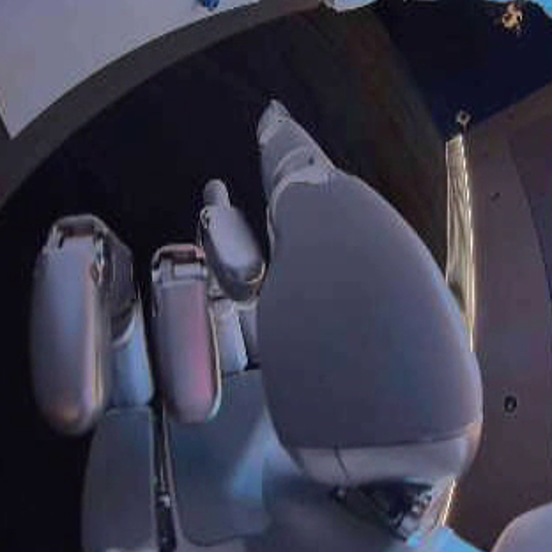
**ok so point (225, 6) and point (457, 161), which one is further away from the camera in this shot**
Point (457, 161).

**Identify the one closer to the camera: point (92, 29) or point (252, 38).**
Point (92, 29).

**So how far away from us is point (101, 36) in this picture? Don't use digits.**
One hundred twenty-nine millimetres.

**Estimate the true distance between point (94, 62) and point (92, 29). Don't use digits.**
Thirty-seven millimetres.

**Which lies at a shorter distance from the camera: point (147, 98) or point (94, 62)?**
Point (94, 62).

